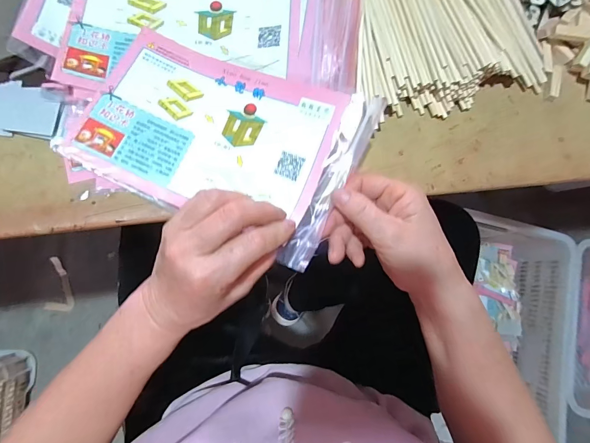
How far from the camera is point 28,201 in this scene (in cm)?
29.6

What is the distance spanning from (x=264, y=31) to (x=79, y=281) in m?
0.995

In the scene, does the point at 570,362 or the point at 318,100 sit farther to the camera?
the point at 570,362

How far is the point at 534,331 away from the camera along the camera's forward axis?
0.866m

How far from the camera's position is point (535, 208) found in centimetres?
124.4

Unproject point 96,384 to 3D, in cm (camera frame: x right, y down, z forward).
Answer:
(-15.9, 13.0, 26.6)

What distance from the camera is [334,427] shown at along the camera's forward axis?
0.299 m

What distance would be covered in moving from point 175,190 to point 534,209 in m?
1.383

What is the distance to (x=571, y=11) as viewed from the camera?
1.225 ft

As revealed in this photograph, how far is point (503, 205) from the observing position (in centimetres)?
127.5

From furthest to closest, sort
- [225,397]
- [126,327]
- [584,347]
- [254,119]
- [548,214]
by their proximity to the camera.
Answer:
[548,214] → [584,347] → [225,397] → [254,119] → [126,327]

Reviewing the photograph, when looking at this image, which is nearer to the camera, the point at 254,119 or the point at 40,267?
the point at 254,119

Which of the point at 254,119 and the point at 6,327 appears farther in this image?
the point at 6,327

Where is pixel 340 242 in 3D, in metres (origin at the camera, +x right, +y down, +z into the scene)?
(0.039, 0.018, 0.287)

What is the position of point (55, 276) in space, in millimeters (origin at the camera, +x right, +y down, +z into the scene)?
(-698, 161, 970)

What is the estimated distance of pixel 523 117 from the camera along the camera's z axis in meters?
0.373

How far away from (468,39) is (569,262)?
2.485 feet

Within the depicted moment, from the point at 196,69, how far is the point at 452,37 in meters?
0.259

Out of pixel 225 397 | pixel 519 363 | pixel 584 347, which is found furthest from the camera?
pixel 584 347

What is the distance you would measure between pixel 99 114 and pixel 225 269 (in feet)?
0.620

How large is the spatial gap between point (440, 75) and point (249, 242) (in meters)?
0.266

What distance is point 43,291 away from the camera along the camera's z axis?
3.150ft

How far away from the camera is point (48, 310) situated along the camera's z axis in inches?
38.16
